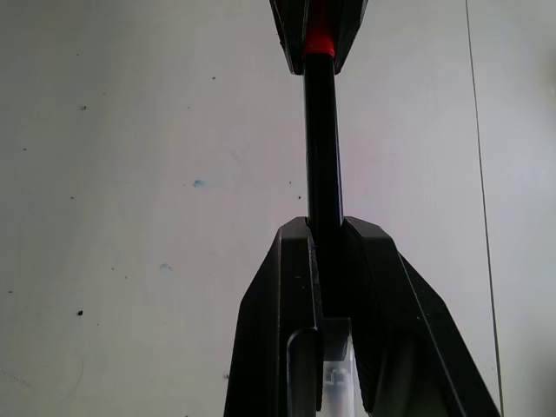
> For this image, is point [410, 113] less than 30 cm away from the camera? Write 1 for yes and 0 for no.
1
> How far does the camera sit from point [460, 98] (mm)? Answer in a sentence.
Along the camera's viewing axis, point [460, 98] is 261 mm out.
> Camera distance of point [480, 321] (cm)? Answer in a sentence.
From the viewpoint of this photo, point [480, 321] is 21.6 cm away.
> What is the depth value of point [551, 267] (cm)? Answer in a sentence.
From the lens, point [551, 267] is about 25.9 cm away.
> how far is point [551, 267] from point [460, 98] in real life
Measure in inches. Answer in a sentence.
The straight-line distance between point [460, 98] and point [551, 267] is 5.8 in.
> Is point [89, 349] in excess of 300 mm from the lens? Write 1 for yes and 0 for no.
0
